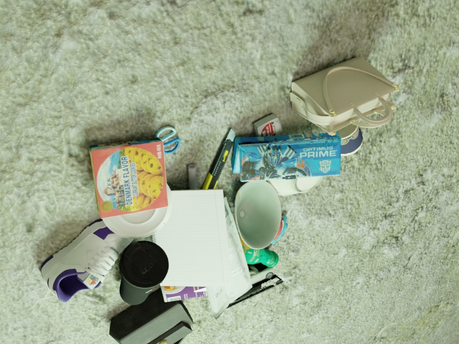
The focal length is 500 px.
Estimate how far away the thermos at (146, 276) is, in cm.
114.2
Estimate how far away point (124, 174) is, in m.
0.980
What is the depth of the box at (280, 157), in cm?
112.4
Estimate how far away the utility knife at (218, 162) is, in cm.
113.4
